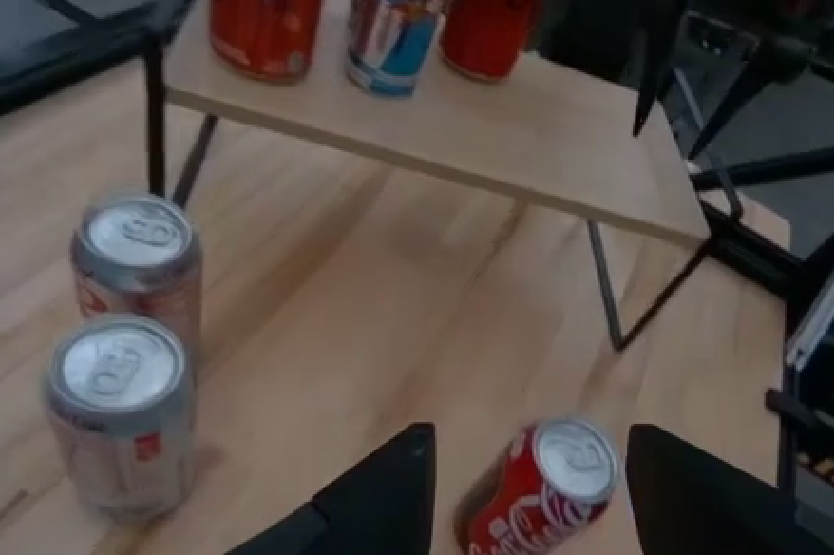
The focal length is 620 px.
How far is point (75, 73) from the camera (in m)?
0.54
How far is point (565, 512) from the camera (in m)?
0.33
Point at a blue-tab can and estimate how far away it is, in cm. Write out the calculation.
Location: (375, 37)
Opposite edges: (350, 43), (428, 49)
Span in the image = √((428 − 350)² + (49 − 43)²) = 78 px
Real span ≈ 5.3 cm
Depth = focal length × real span / span in the image = 620 × 5.3 / 78 = 42.1 cm
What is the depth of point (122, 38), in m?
0.57
